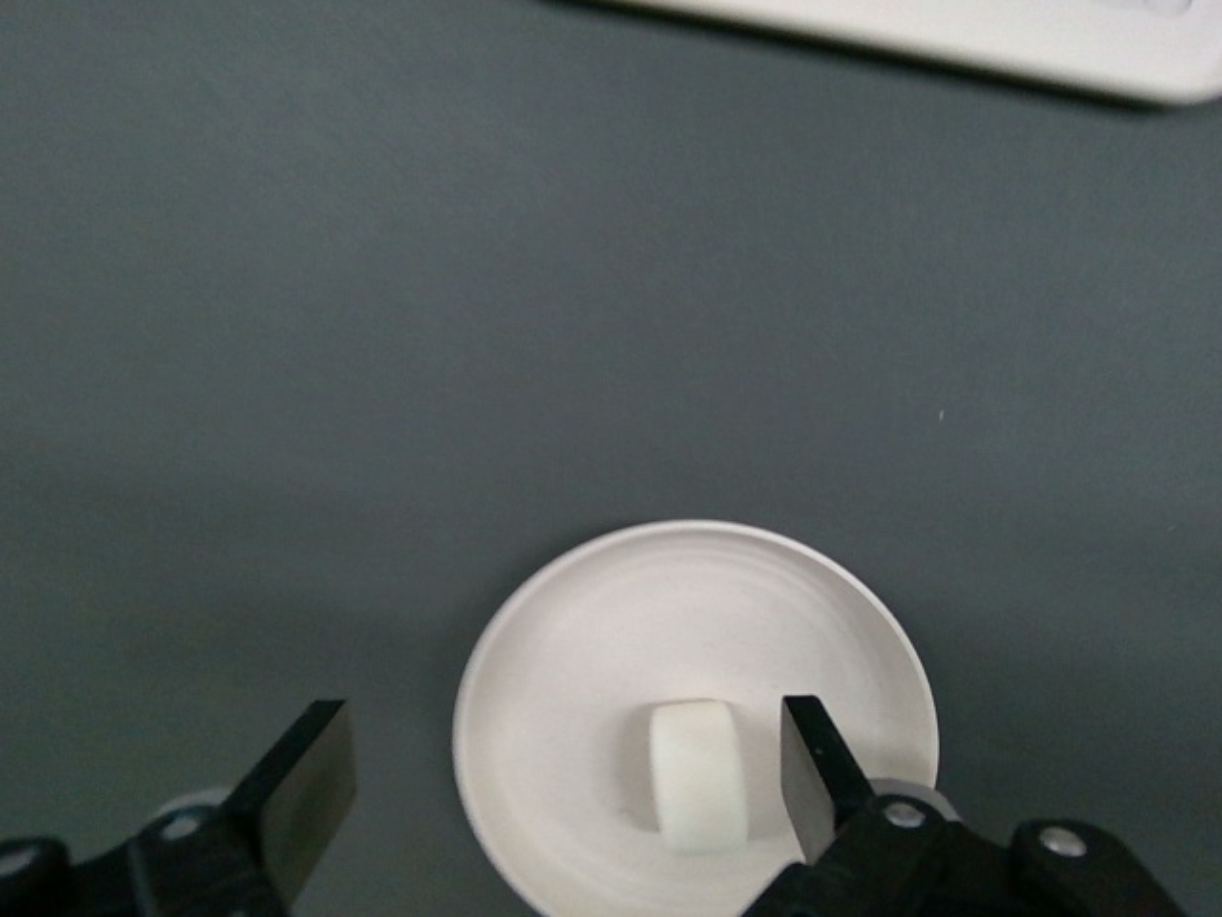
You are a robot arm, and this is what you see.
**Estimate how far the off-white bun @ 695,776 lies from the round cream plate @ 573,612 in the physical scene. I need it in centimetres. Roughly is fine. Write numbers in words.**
nine centimetres

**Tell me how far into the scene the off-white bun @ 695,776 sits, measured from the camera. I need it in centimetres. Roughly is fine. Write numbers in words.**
thirty-one centimetres

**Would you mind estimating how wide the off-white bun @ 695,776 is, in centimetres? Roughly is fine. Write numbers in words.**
four centimetres

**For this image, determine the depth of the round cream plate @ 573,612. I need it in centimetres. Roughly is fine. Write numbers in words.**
thirty-one centimetres

